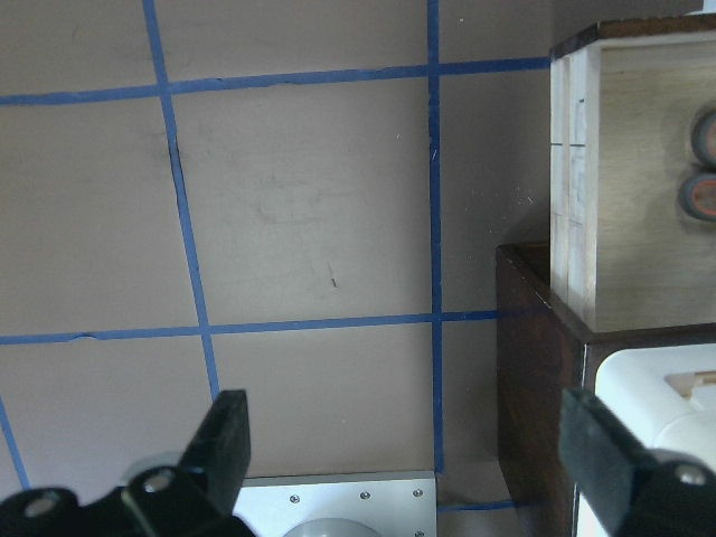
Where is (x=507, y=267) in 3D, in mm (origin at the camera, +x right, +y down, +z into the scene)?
(126, 1, 469)

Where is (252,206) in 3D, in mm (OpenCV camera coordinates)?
(-108, -57, 493)

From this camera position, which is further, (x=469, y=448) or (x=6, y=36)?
(x=469, y=448)

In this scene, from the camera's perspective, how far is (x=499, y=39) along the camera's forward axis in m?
0.448

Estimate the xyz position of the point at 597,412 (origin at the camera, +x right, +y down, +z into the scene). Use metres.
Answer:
(0.055, 0.035, 0.125)

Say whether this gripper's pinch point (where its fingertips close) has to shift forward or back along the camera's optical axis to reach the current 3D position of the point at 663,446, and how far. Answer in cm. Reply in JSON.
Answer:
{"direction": "forward", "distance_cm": 8.3}

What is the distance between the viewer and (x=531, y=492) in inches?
17.86

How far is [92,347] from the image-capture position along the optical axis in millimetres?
539

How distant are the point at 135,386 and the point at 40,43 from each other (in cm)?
33.8

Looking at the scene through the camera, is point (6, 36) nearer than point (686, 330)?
No

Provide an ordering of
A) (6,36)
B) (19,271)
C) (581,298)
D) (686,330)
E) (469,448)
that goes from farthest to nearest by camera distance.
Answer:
(469,448), (19,271), (6,36), (581,298), (686,330)

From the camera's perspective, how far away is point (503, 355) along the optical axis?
20.07 inches

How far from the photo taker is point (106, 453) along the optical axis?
580 mm

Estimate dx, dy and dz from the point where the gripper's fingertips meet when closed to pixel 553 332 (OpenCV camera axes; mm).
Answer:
(117, 7, 201)

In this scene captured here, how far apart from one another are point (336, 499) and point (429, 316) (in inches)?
9.43

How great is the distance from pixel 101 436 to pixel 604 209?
0.552m

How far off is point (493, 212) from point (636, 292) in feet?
0.497

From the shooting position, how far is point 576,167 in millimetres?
329

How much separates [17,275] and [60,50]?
221 millimetres

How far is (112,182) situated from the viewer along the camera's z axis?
0.485m

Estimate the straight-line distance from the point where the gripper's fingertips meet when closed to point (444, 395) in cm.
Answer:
41.6

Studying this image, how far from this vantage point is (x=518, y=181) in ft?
1.595

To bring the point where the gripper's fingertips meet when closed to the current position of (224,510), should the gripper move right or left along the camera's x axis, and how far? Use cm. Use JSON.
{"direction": "left", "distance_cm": 4.3}

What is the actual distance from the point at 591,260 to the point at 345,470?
38.3cm

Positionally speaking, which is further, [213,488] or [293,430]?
[293,430]

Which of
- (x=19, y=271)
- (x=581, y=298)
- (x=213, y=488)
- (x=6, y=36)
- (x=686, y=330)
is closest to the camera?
(x=213, y=488)

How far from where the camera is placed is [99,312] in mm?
526
